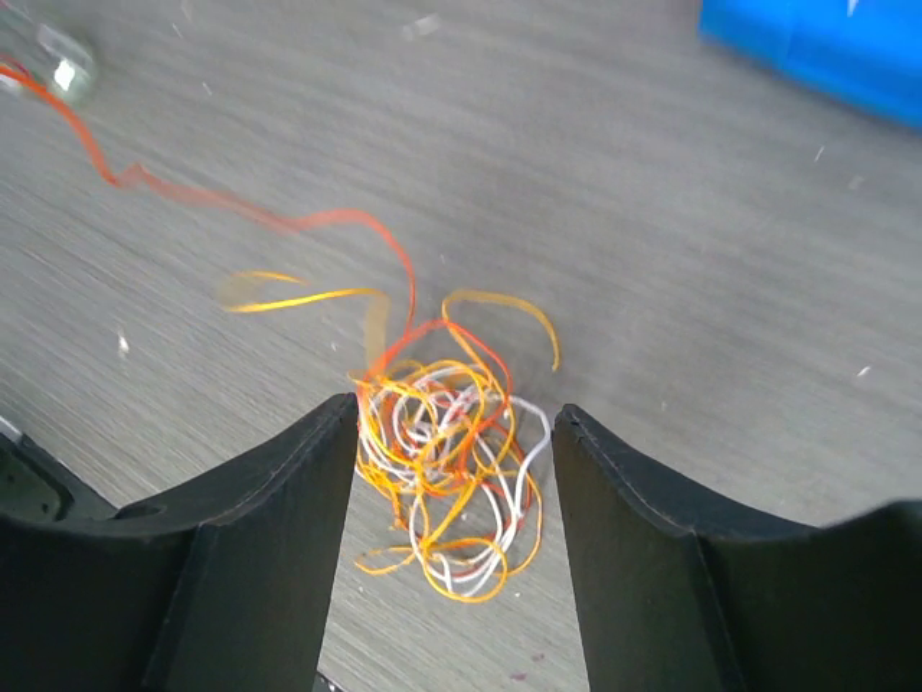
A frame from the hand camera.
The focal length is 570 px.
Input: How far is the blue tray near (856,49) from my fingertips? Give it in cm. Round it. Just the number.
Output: 23
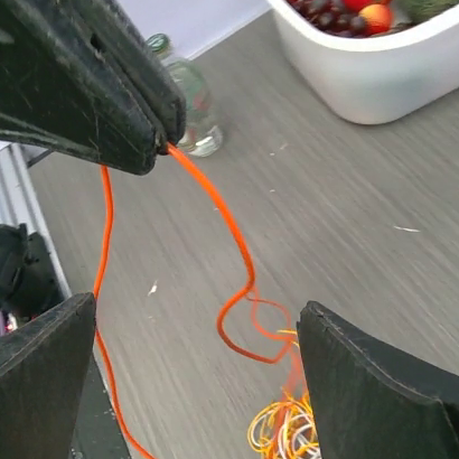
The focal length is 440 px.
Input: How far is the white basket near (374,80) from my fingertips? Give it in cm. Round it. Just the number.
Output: 40
